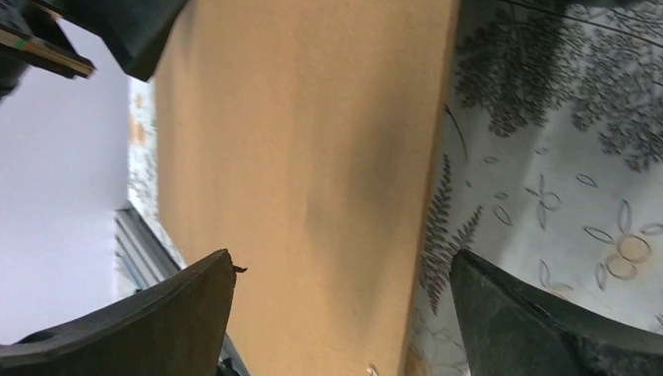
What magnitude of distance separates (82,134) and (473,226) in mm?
546

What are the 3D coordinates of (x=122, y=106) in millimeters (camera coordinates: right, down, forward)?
(-279, -108, 578)

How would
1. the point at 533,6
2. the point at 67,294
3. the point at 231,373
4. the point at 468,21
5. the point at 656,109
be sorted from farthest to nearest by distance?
the point at 67,294, the point at 231,373, the point at 468,21, the point at 533,6, the point at 656,109

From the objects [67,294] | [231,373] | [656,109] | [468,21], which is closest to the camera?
[656,109]

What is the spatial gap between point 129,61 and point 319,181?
18.0cm

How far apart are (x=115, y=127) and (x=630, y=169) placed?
0.60 m

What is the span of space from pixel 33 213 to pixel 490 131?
1.967ft

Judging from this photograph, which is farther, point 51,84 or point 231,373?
point 51,84

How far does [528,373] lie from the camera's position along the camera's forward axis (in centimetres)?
8.3

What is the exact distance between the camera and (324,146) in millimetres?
179

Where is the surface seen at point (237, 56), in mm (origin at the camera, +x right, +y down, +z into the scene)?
(-53, -74, 245)

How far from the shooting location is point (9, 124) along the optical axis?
0.51 meters

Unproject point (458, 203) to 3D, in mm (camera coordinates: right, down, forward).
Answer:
(58, 7, 191)

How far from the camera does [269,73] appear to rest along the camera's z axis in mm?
215

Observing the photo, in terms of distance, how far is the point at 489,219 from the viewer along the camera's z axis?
180 mm

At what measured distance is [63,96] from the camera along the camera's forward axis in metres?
0.53

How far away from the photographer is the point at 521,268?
0.17m

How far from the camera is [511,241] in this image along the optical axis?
0.17 m

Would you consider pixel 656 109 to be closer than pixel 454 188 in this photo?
Yes

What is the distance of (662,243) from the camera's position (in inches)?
5.25

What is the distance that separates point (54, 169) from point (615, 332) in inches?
25.00

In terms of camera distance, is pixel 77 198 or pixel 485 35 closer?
pixel 485 35

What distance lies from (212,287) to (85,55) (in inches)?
20.36
